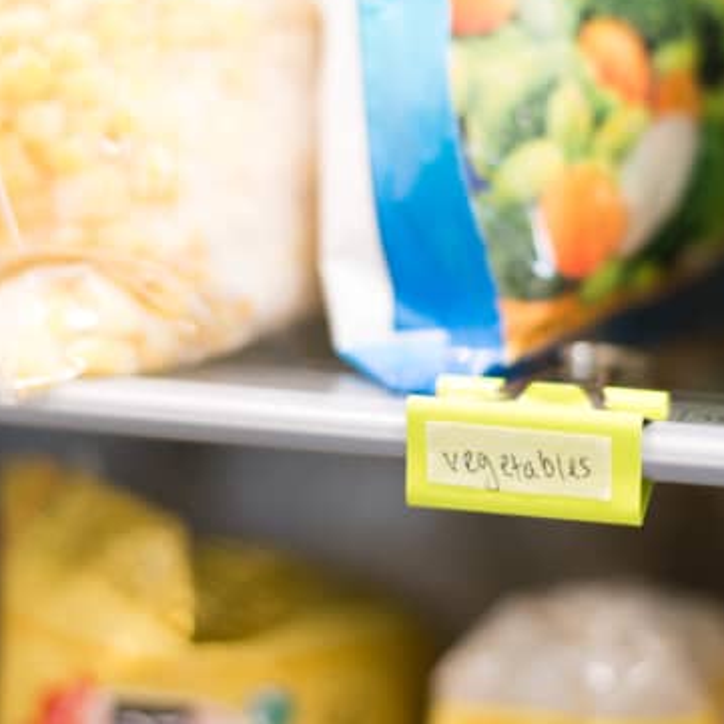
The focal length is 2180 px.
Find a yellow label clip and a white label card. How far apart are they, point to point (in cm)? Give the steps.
Yellow label clip: pixel (530, 450), depth ≈ 48.4 cm
White label card: pixel (518, 460), depth ≈ 48.5 cm
Offset across the image ≈ 0.4 cm
Depth offset = 48.5 - 48.4 = 0.1 cm
Straight-line distance = √(offset across the image² + depth offset²) = √(0.4² + 0.1²) = 0.4 cm
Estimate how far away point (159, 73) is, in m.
0.521
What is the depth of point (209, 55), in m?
0.526
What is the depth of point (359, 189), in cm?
52.4
